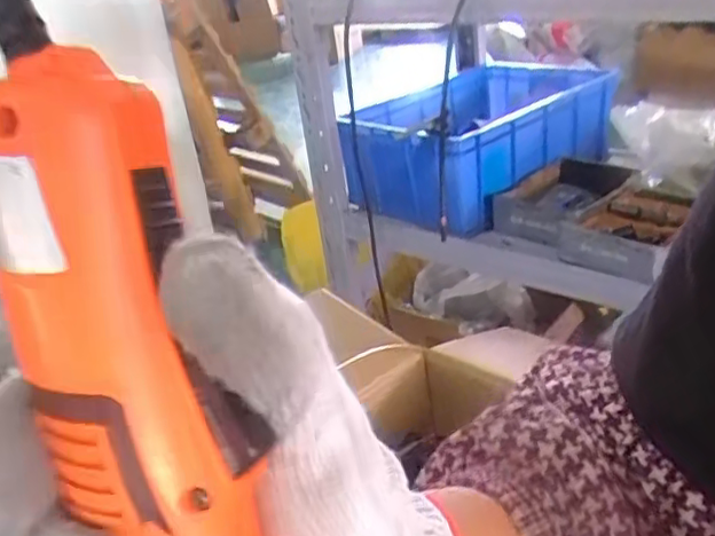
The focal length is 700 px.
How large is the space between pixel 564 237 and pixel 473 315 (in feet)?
1.754

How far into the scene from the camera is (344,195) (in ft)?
4.994

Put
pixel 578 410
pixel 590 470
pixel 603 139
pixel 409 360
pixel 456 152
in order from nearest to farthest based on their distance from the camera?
pixel 590 470, pixel 578 410, pixel 409 360, pixel 456 152, pixel 603 139

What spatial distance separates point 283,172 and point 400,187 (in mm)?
1464

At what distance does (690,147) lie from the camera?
56.33 inches

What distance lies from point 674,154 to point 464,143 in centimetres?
48.4

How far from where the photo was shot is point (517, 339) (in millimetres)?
889

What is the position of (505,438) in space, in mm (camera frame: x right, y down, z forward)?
(61, 70, 287)

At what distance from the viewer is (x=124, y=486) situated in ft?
0.475

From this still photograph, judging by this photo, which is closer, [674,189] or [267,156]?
[674,189]

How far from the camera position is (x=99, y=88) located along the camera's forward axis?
0.143 metres

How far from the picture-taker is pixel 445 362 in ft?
2.746

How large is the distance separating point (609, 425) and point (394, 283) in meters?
1.458

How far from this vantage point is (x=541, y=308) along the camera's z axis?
166.1 cm

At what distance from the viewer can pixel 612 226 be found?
1208 mm

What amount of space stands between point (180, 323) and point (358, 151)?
1.260 metres

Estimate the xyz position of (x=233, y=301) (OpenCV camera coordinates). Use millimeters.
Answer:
(-24, 6, 133)

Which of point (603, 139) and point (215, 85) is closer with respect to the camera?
point (603, 139)

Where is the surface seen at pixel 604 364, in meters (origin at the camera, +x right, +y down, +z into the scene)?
(0.115, 0.045, 0.325)

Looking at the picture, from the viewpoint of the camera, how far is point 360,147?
1.364m

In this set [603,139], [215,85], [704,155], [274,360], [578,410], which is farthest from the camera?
[215,85]

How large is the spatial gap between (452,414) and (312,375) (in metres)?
0.730

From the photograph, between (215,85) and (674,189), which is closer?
(674,189)
